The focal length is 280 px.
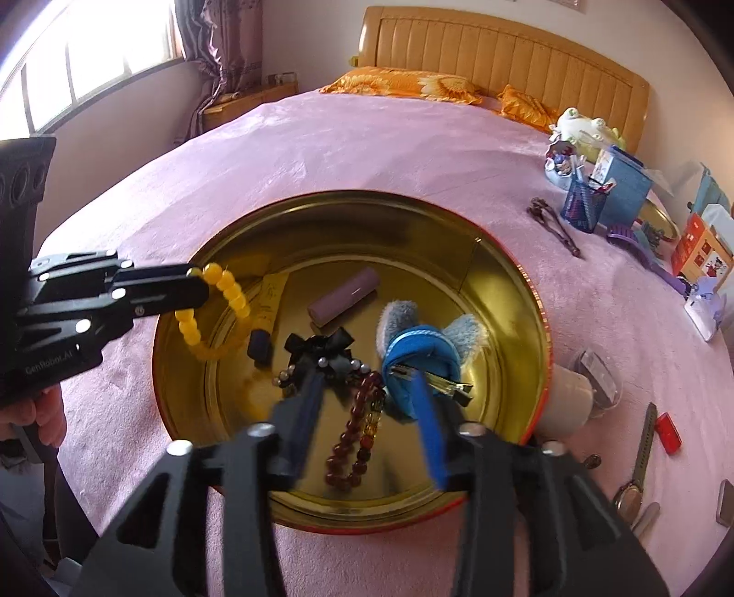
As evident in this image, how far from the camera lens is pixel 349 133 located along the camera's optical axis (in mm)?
621

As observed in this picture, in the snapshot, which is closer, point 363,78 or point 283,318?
point 283,318

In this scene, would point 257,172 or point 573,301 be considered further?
point 257,172

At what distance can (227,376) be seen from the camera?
215 millimetres

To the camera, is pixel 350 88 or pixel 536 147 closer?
pixel 536 147

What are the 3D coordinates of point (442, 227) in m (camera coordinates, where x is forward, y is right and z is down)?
(0.251, 0.067, -0.074)

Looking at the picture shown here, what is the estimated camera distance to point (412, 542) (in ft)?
0.452

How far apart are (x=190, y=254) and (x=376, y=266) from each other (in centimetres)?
24.8

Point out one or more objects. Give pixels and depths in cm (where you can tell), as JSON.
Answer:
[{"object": "white cup", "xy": [569, 399], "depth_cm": 16.4}, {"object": "phone", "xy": [724, 503]}, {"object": "mauve tube", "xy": [344, 296], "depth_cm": 25.2}, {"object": "yellow bead bracelet", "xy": [229, 294]}, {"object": "blue pen cup", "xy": [581, 207], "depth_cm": 40.7}, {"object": "dark red bead bracelet", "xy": [358, 431]}]

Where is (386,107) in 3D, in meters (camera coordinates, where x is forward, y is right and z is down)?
(0.865, 0.061, -0.746)

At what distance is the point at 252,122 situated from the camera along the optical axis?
2.486 feet

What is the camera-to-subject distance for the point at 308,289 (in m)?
0.282

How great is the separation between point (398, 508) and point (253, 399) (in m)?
0.140

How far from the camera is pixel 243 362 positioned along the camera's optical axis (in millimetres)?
226

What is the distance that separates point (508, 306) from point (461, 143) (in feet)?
1.817

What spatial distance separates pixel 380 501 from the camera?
0.528 feet

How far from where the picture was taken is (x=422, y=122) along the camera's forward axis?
0.694 m

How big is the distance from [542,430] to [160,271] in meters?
0.269
